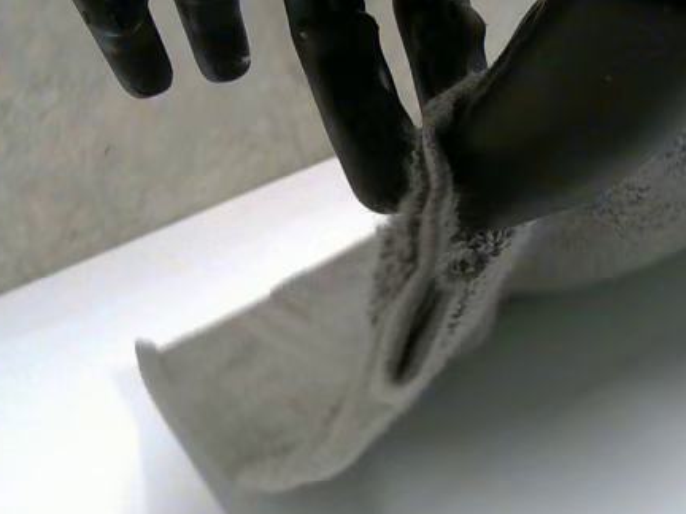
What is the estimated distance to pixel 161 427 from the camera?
1.168 feet

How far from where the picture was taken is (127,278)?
0.603m

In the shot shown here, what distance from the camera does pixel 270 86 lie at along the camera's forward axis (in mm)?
738

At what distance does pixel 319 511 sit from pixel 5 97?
554mm

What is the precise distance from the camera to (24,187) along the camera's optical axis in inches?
26.27

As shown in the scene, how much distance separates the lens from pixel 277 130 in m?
0.755

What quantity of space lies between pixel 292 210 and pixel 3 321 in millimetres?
280

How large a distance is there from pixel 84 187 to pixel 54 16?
17.0 cm

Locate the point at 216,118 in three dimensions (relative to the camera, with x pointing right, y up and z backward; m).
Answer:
(-0.141, 0.157, -0.723)

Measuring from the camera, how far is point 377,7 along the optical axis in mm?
761

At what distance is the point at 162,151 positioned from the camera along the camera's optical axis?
27.96 inches

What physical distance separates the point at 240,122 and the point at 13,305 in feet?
0.985

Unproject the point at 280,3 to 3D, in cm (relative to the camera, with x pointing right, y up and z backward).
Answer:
(-7.0, 28.8, -71.8)

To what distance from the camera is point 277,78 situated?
73.8 cm

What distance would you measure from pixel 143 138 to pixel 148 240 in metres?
0.110

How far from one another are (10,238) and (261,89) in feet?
1.009

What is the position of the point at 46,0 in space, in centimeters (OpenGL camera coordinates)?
(-28.3, 24.7, -63.0)

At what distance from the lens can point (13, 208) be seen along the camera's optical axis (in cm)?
66.9
